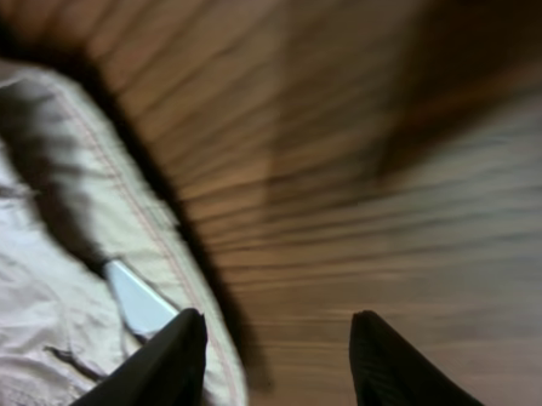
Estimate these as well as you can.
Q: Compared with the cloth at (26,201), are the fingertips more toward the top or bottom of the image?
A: Bottom.
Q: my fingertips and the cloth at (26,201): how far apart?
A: 10.8 centimetres.
